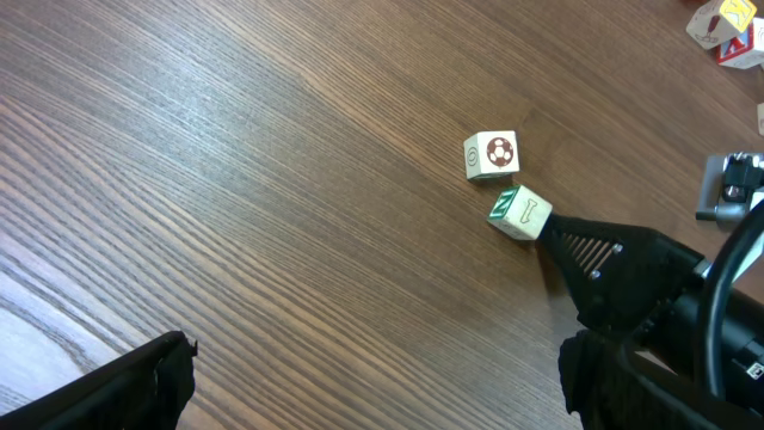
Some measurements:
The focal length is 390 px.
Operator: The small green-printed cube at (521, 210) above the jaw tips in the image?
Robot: Yes.
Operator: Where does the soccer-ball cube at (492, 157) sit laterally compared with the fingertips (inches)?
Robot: Right 3.1 inches.
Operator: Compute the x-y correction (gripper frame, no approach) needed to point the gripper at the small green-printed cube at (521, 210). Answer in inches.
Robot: Right 3.9 inches and down 1.9 inches.
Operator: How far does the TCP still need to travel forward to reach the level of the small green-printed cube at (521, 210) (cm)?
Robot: Approx. 18.2 centimetres.
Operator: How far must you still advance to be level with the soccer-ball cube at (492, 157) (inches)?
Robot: Approx. 7.8 inches.
